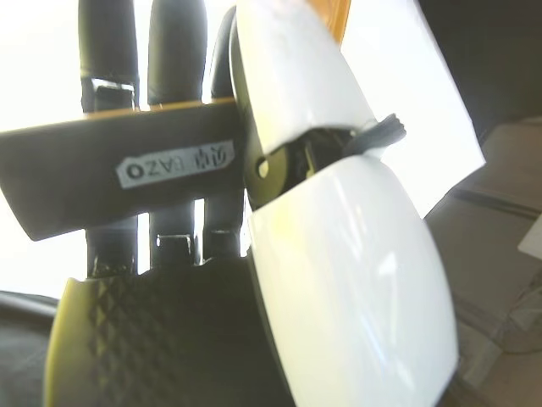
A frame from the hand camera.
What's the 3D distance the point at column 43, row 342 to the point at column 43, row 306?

0.059 m

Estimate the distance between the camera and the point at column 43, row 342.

0.405 m

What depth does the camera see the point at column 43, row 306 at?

0.402 m

